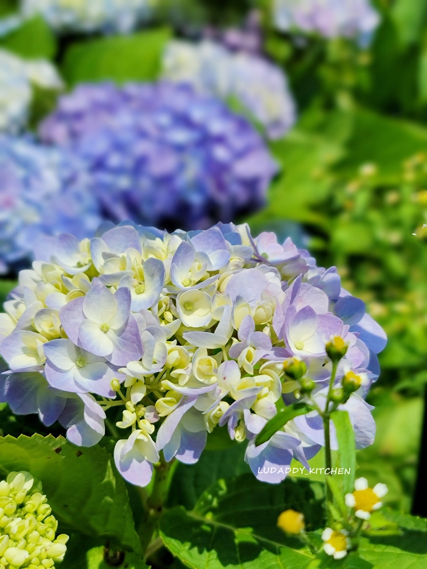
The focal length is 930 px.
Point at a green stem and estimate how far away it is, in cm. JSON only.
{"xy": [328, 439], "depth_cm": 41.2}
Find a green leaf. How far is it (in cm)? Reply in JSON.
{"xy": [117, 57], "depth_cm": 90.5}
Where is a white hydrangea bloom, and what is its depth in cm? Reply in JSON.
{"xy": [233, 80], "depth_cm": 88.6}
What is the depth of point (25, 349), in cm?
43.0
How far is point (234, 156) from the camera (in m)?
0.761
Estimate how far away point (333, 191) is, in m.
0.794
